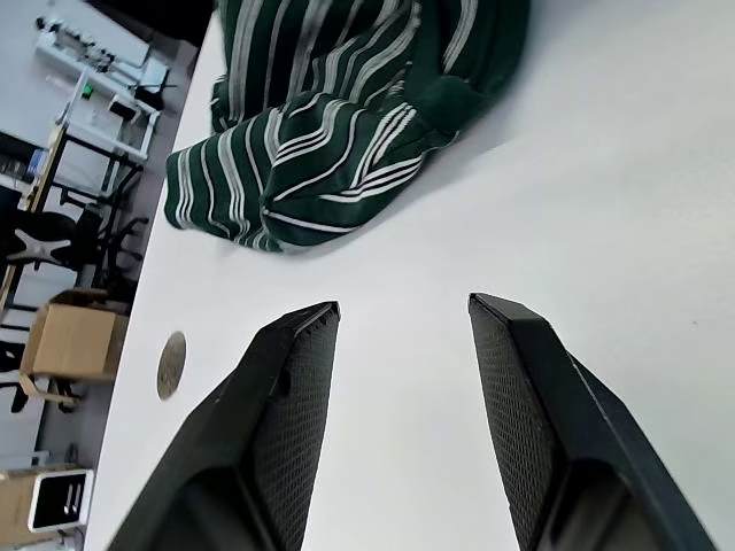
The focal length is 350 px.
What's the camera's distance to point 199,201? 30.8cm
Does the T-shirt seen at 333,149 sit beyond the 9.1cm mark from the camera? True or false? True
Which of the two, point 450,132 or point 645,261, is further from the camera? Point 450,132
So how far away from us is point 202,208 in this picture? 31.0cm
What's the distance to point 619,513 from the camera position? 5.2cm
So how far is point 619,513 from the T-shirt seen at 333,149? 22.0cm
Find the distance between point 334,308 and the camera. 9.7cm
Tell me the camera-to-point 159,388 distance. 36.9cm
